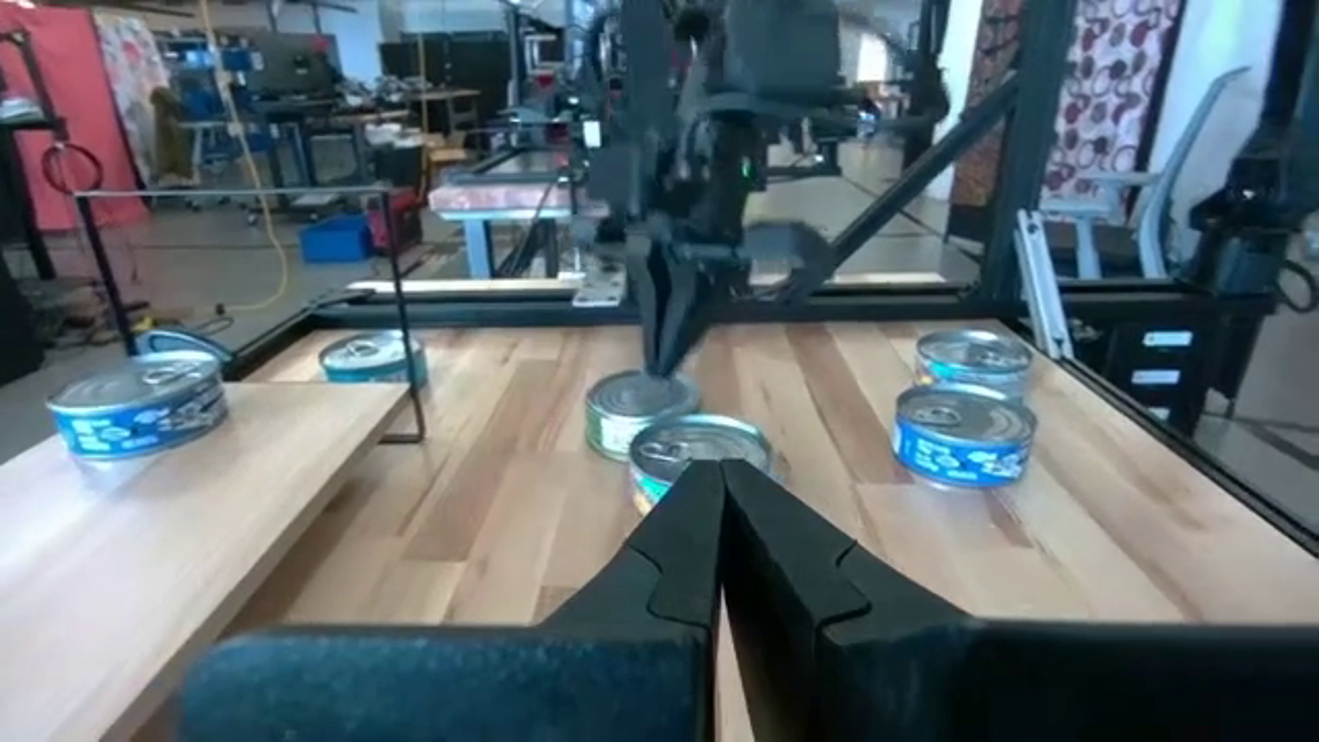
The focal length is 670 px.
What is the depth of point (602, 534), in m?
0.381
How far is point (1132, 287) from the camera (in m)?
0.709
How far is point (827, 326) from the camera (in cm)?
69.0
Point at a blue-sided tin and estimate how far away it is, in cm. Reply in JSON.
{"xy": [963, 357], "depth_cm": 52.3}
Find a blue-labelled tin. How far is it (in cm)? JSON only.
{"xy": [139, 409], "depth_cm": 37.3}
